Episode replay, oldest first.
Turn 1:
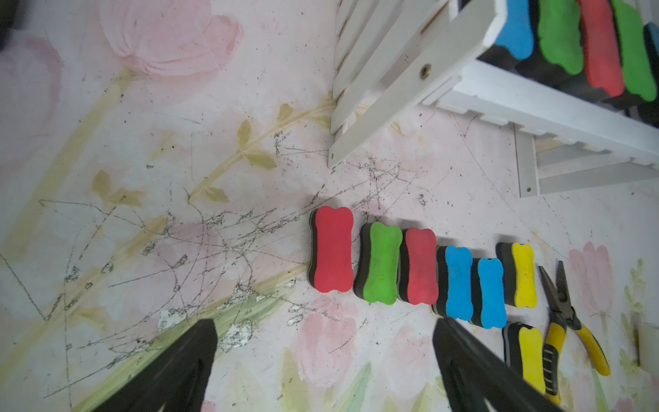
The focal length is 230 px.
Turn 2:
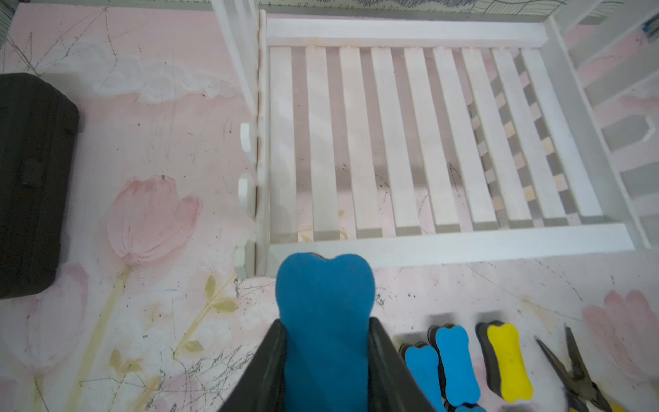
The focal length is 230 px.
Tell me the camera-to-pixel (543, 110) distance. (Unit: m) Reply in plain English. The z-distance from the camera to pixel (543, 110) is 0.212 meters.
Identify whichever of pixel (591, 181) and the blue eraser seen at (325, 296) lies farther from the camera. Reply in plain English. Of pixel (591, 181) and the blue eraser seen at (325, 296), the one farther from the camera is pixel (591, 181).
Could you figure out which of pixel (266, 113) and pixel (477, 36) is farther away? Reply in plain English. Between pixel (266, 113) and pixel (477, 36), the more distant from the lens is pixel (477, 36).
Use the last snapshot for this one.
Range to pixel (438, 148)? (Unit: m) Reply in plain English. The range from the camera to pixel (438, 148) is 0.192 meters.
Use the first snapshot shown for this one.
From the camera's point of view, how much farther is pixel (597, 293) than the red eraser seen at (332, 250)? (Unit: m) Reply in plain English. Relative to the camera, pixel (597, 293) is deeper than the red eraser seen at (332, 250) by 0.138 meters.
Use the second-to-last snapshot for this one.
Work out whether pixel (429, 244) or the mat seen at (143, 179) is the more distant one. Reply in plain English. For pixel (429, 244) versus the mat seen at (143, 179), the deeper object is pixel (429, 244).
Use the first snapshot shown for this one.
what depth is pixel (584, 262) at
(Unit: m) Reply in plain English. The distance from the camera to pixel (584, 262) is 0.348 meters.
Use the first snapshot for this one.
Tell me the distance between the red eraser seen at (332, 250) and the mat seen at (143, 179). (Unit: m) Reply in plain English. The estimated distance from the mat seen at (143, 179) to the red eraser seen at (332, 250) is 0.166 meters.
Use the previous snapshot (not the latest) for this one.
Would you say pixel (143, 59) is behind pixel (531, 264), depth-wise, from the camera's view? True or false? false
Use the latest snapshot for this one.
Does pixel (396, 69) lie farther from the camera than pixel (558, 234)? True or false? true
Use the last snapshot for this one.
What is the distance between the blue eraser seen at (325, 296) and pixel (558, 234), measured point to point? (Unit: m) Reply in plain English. The actual distance between the blue eraser seen at (325, 296) and pixel (558, 234) is close to 0.189 meters.
